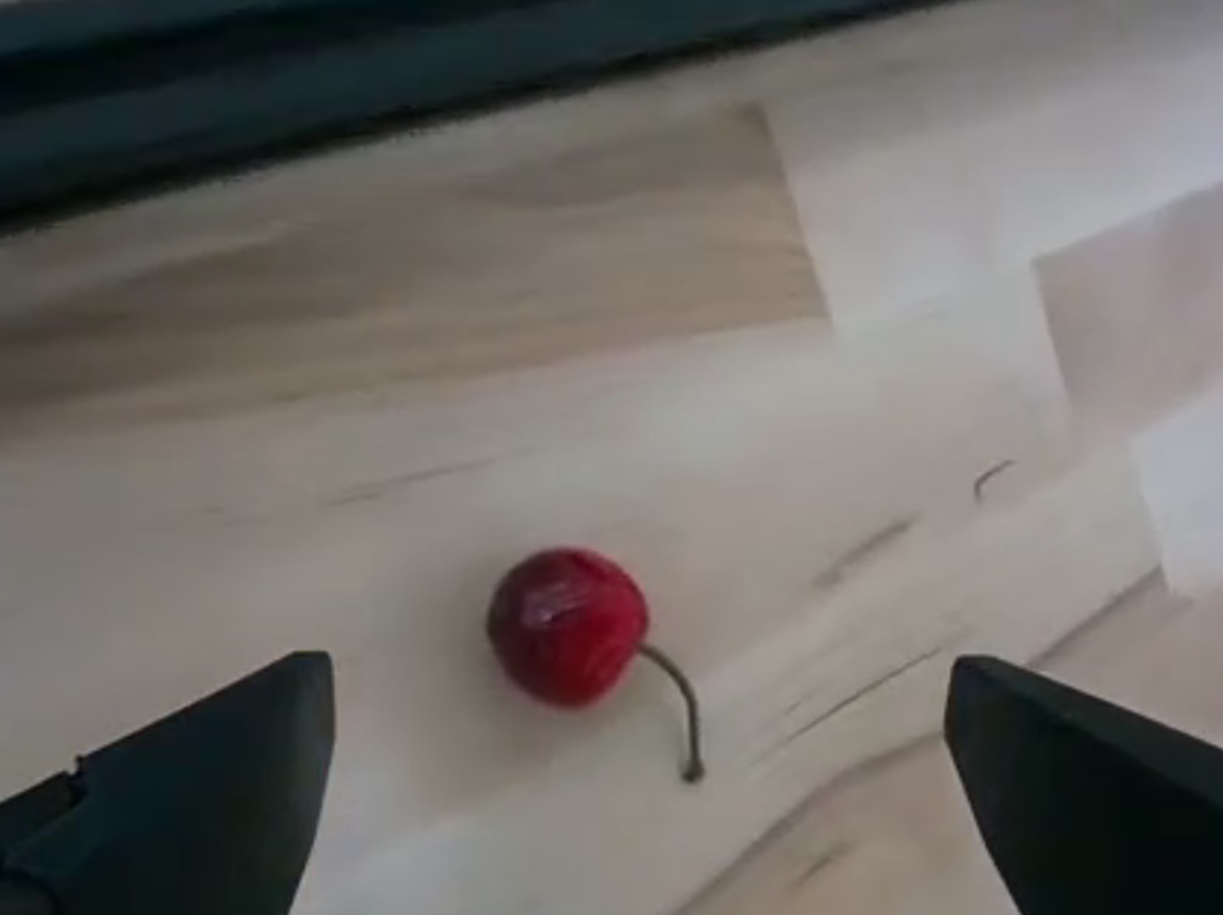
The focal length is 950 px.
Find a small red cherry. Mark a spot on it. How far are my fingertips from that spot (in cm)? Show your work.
Where the fingertips would meet: pixel (647, 694), depth ≈ 11.0 cm
Small red cherry: pixel (567, 626), depth ≈ 13.4 cm
Ahead = object depth - fingertip depth = 13.4 - 11.0 = 2.4 cm
Right of the fingertips ≈ -0.9 cm
Down from the fingertips ≈ -0.5 cm
Straight-line distance = √(ahead² + right² + down²) = √(2.4² + (-0.9)² + (-0.5)²) = 2.6 cm
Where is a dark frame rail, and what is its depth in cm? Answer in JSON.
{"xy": [200, 139], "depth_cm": 12.1}
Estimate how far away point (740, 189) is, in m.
0.167
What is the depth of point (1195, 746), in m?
0.081
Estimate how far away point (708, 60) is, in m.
0.164
